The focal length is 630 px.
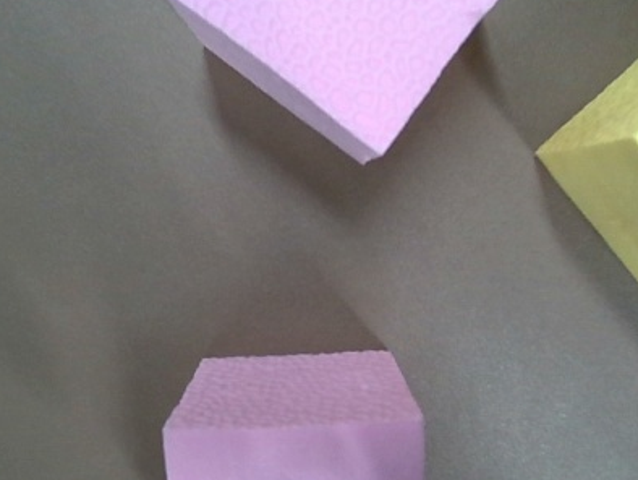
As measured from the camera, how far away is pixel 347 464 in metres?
0.14

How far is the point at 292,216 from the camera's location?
19.5 centimetres

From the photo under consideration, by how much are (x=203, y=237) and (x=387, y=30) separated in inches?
3.58

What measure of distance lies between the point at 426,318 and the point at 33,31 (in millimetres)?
147

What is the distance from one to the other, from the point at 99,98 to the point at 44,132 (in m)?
0.02

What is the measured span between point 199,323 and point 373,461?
0.08 meters

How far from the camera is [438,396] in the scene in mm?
200

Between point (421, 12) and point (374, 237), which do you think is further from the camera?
point (374, 237)

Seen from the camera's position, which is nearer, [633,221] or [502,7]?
[633,221]

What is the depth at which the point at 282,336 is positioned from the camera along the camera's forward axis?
19.8 cm

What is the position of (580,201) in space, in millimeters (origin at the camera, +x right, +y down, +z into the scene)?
(79, -11, 191)

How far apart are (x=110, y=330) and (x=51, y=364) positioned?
0.02m

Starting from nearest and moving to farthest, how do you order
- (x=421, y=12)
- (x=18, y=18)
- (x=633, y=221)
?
(x=421, y=12) < (x=633, y=221) < (x=18, y=18)

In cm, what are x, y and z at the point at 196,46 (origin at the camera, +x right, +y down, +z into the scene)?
(-3.6, -5.7, 19.1)

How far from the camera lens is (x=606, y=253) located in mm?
199

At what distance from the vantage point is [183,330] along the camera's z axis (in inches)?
7.74

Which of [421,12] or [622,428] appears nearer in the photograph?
[421,12]

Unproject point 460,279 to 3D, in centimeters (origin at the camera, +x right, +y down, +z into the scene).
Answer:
(4.5, 1.3, 19.8)

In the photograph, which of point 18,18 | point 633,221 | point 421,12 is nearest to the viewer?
point 421,12

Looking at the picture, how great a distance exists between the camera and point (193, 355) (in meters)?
0.20

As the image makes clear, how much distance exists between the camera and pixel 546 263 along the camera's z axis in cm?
19.8

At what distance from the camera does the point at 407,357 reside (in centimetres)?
19.9

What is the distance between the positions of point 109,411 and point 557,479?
0.15 meters
